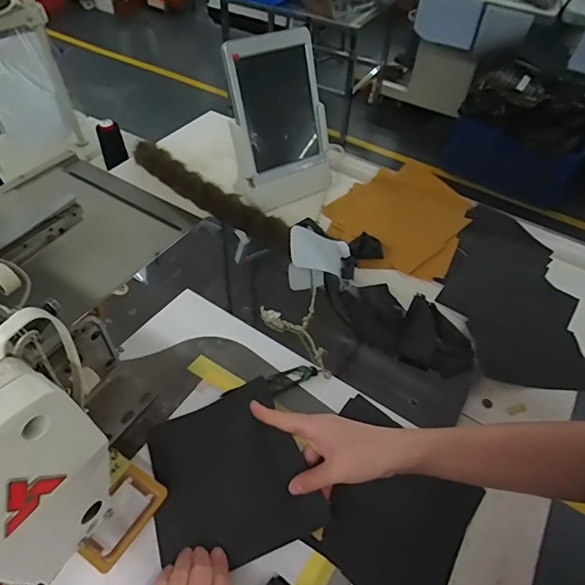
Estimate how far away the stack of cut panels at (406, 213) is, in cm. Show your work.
Edges: (338, 197), (443, 278)
Physical span ~ 22.0 cm
Apparent span = sqrt((443 - 338)**2 + (278 - 197)**2) = 133 px
Focal length ~ 450 px
Depth = focal length * physical span / apparent span = 450 * 22.0 / 133 = 74.4 cm
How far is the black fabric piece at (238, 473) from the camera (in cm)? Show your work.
Edges: (155, 531), (305, 460)
Physical span ~ 16.2 cm
Apparent span = sqrt((305 - 155)**2 + (531 - 460)**2) = 166 px
Depth = focal length * physical span / apparent span = 450 * 16.2 / 166 = 43.9 cm
